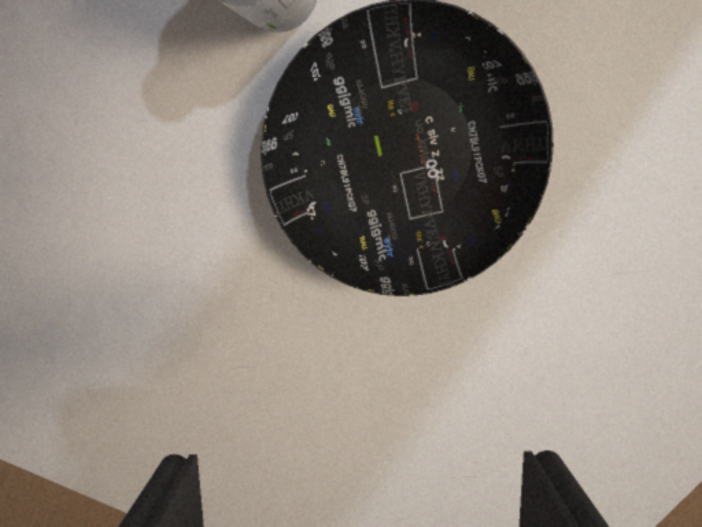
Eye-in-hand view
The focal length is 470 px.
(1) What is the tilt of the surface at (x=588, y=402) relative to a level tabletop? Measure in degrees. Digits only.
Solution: 0
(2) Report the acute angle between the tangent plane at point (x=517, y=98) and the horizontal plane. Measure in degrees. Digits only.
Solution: 55
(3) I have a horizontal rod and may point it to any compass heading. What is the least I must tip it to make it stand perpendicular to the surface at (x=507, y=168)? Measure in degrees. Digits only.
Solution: 43
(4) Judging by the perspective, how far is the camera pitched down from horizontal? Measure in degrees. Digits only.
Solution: 71
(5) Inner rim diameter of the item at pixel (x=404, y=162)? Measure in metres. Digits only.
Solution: 0.17
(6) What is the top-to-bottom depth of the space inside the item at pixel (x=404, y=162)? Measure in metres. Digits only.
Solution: 0.05
